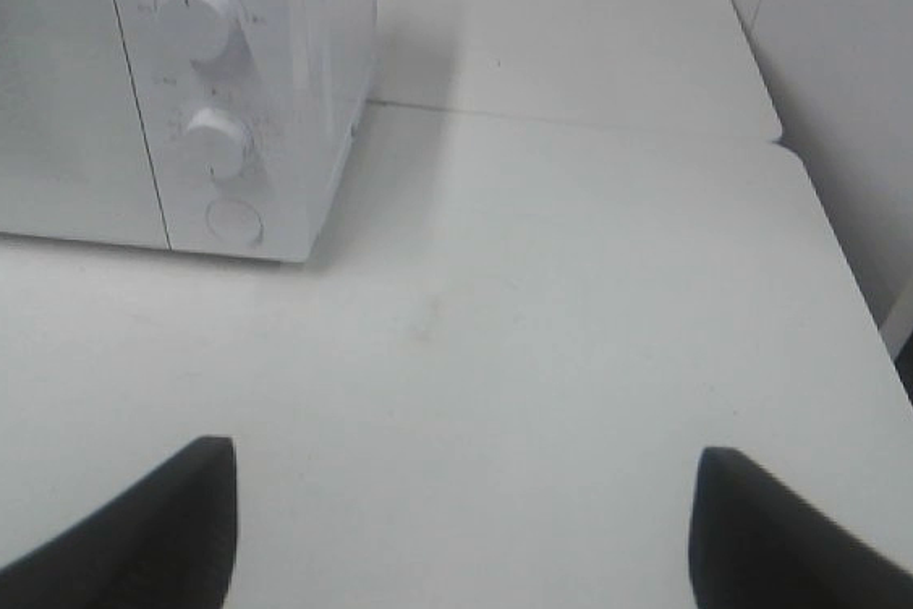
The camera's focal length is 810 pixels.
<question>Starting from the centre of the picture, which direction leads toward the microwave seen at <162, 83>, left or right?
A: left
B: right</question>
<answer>A: left</answer>
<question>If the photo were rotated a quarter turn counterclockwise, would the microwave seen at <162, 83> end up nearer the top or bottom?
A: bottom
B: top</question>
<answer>A: bottom</answer>
